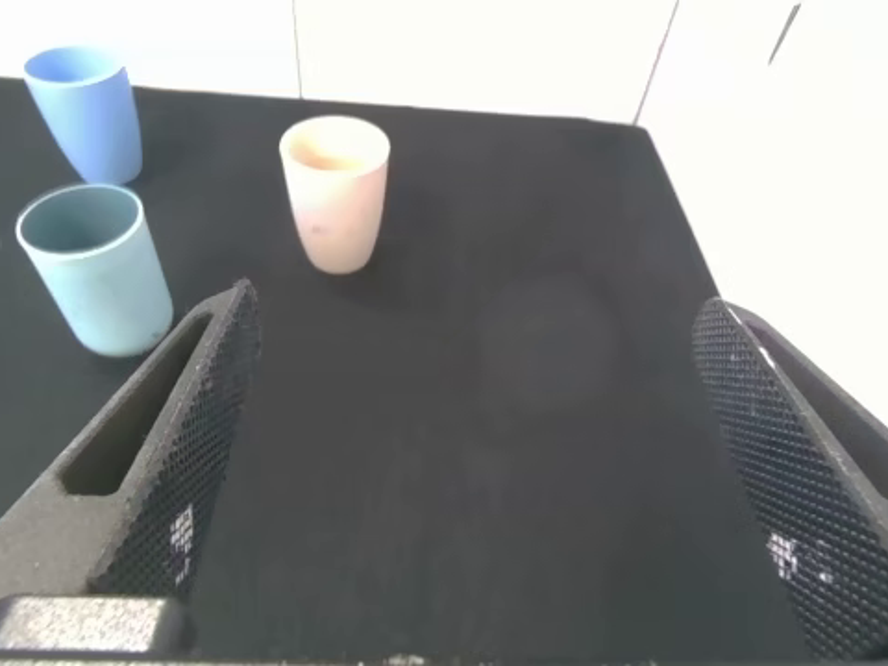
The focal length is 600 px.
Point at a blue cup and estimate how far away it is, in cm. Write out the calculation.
Pixel: (78, 67)
Opposite edges: (53, 132), (132, 93)
Size in the image = sqrt((132 - 53)^2 + (132 - 93)^2) = 88 px
Real size ≈ 7.2 cm
Distance = focal length * real size / size in the image = 600 * 7.2 / 88 = 49.1 cm
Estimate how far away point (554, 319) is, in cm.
47.8
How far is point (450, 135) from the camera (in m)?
0.65
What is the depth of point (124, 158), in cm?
53.0
